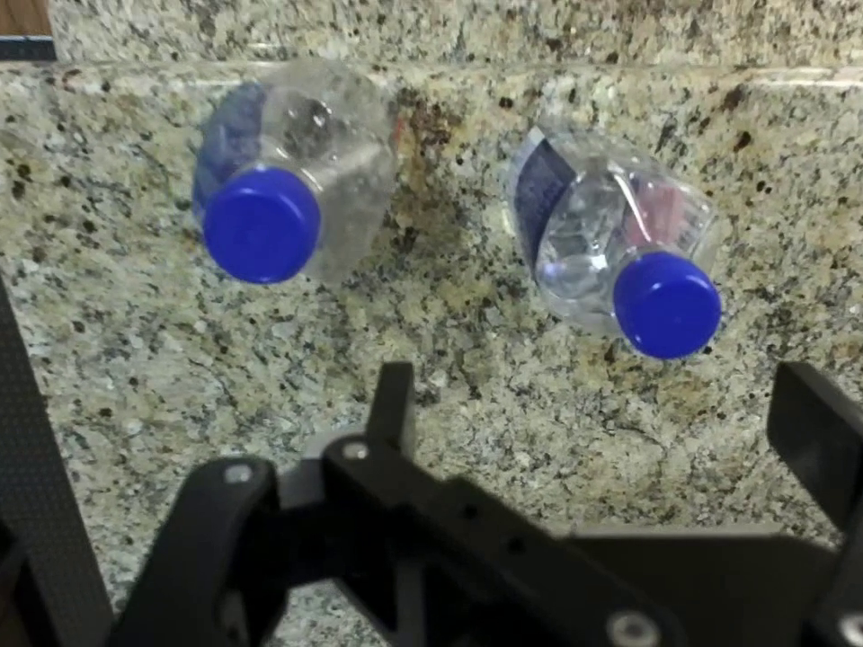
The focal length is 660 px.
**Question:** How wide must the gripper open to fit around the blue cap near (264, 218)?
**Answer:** Roughly 1.3 in.

